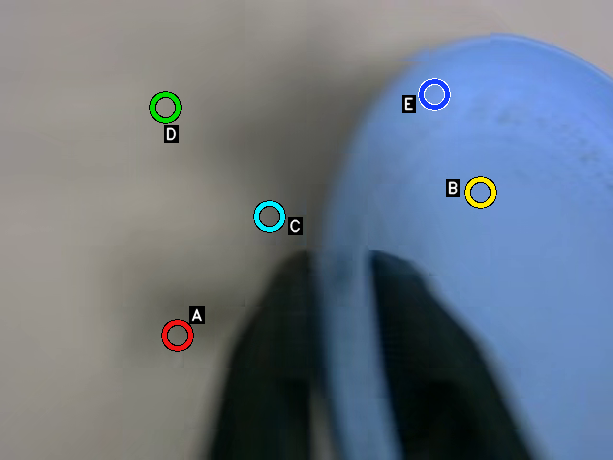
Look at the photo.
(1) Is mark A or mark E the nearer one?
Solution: Mark A.
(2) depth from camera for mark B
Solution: 13.3 cm.
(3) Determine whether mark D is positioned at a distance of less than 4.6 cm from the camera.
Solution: Nope.
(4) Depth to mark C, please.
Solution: 10.9 cm.
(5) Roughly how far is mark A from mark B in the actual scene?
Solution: 10.9 cm.
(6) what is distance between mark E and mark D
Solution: 8.6 cm.
